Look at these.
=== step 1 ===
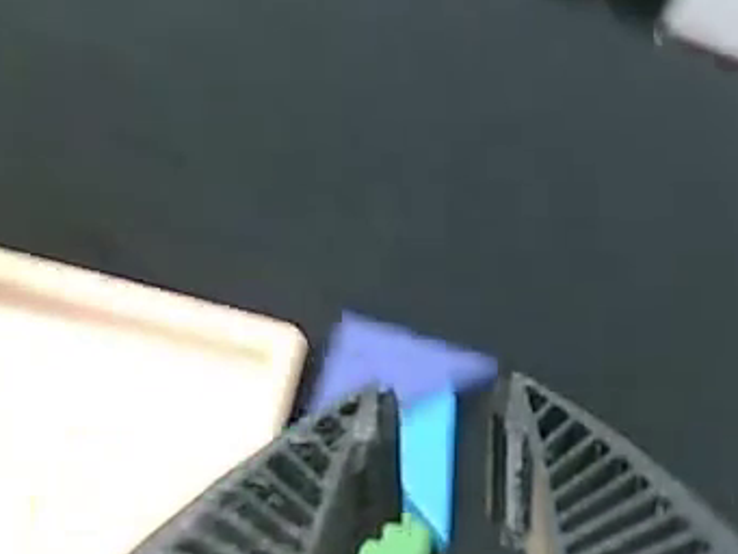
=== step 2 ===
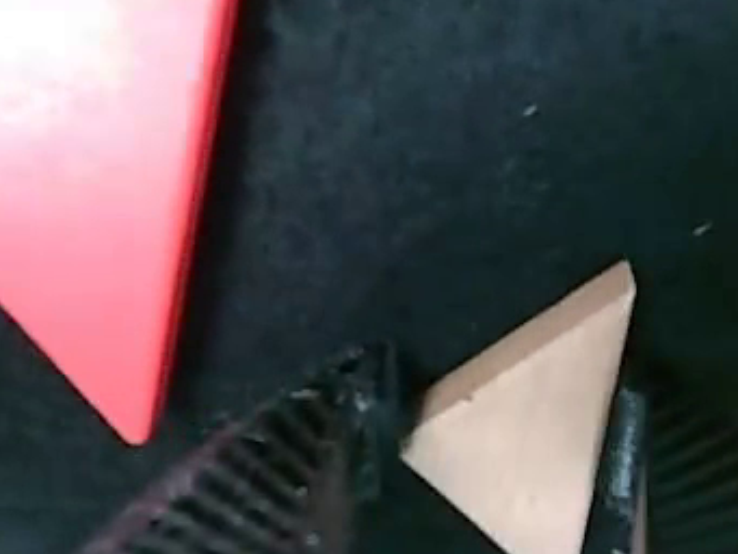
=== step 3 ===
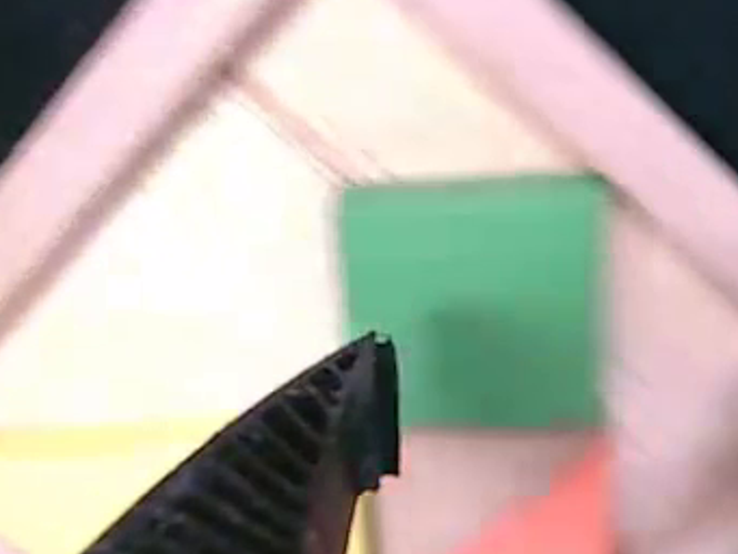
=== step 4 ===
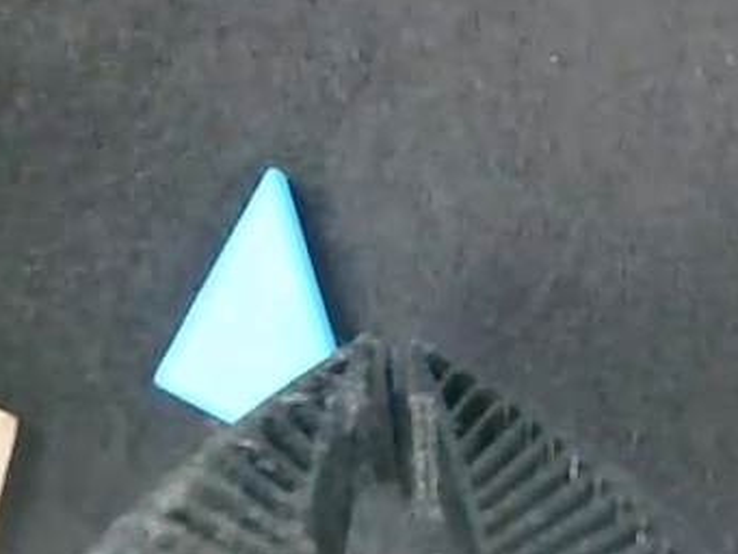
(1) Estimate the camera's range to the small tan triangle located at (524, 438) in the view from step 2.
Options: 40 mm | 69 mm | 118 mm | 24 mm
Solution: 118 mm
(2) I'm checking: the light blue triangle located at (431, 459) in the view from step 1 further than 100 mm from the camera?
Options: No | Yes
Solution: Yes
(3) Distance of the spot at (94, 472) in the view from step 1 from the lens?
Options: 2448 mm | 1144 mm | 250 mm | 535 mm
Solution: 250 mm
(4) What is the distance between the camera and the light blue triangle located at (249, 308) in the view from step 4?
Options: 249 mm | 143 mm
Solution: 143 mm
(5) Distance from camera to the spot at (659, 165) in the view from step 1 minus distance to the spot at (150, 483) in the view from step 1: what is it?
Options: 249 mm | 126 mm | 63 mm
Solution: 126 mm
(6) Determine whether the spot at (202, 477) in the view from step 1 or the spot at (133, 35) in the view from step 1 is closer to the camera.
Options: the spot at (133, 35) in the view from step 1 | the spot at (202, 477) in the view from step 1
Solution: the spot at (202, 477) in the view from step 1
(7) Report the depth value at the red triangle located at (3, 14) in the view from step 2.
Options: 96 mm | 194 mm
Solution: 96 mm
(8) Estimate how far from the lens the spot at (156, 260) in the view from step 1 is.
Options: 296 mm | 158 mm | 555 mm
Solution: 296 mm
